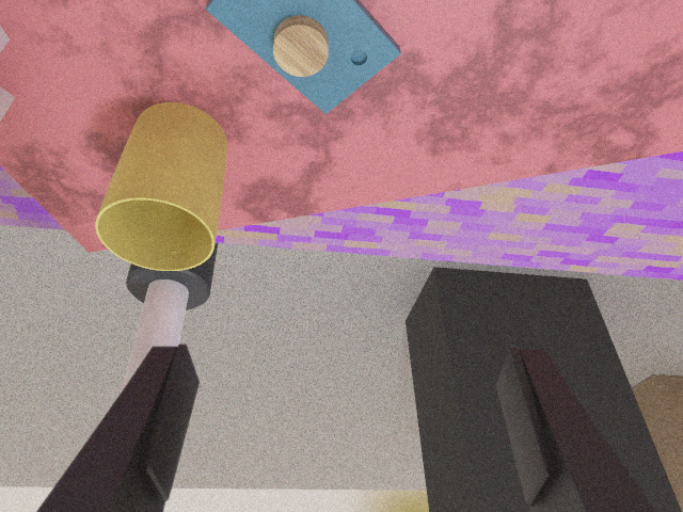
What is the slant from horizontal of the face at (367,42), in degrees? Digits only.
0
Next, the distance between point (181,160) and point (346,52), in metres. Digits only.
0.137
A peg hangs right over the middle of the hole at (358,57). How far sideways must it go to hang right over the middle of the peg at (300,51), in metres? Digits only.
0.041
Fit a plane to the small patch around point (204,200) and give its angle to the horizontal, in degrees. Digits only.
90
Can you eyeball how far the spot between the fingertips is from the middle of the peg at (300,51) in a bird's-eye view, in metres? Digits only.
0.078
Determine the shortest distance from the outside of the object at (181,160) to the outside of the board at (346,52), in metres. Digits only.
0.071
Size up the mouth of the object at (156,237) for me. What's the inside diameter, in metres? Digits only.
0.076
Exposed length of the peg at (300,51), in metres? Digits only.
0.012
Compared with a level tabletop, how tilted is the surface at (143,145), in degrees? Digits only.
88
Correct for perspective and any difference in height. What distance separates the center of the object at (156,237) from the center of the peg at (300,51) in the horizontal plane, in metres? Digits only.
0.138
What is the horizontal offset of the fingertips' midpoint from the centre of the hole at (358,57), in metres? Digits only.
0.090
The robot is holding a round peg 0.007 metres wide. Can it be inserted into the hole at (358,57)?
Yes.
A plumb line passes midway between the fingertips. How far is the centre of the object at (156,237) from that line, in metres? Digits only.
0.207
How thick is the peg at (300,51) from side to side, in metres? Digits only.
0.037
